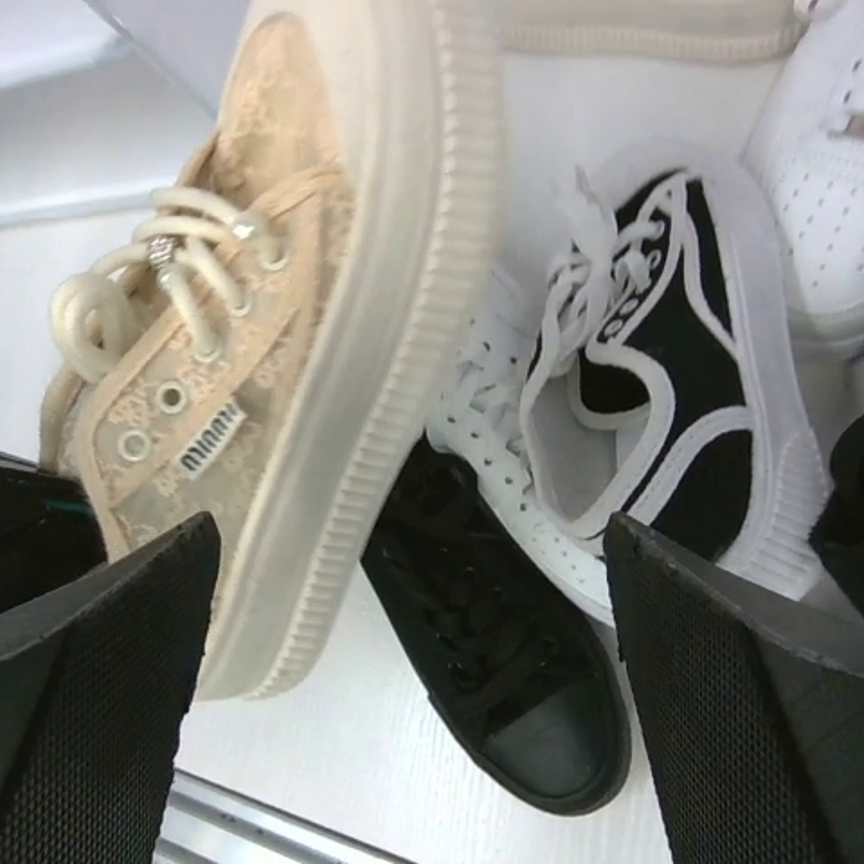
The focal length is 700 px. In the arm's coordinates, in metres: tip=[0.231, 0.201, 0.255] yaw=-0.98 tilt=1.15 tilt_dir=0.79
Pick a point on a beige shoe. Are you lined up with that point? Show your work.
Beige shoe: pixel (261, 350)
Spot straight below the gripper: (584, 567)
Offset right in the picture ≈ -0.044 m
Offset up in the picture ≈ 0.049 m
Picture right, in the arm's axes = (cos(yaw), sin(yaw)) = (cos(-0.98), sin(-0.98)) = (0.557, -0.830)
Picture up, in the arm's axes = (-sin(yaw), cos(yaw)) = (0.830, 0.557)
Move = offset right × picture right + offset up × picture up = -0.044 × (0.557, -0.830) + 0.049 × (0.830, 0.557) = (0.016, 0.064) m
New position = tip + move = (0.231, 0.201) + (0.016, 0.064) = (0.247, 0.265) m
Length of the move = √(0.016² + 0.064²) = 0.066 m
Lined up (within 0.02 m)? 0.066 ≥ 0.02, so no
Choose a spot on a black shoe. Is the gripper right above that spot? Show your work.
Black shoe: pixel (513, 665)
Spot straight below the gripper: (584, 567)
Offset right in the picture ≈ -0.037 m
Offset up in the picture ≈ -0.044 m
Picture right, in the arm's axes = (cos(yaw), sin(yaw)) = (cos(-0.98), sin(-0.98)) = (0.557, -0.830)
Picture up, in the arm's axes = (-sin(yaw), cos(yaw)) = (0.830, 0.557)
Move = offset right × picture right + offset up × picture up = -0.037 × (0.557, -0.830) + (-0.044) × (0.830, 0.557) = (-0.057, 0.006) m
New position = tip + move = (0.231, 0.201) + (-0.057, 0.006) = (0.174, 0.207) m
Length of the move = √((-0.057)² + 0.006²) = 0.057 m
Lined up (within 0.02 m)? 0.057 ≥ 0.02, so no
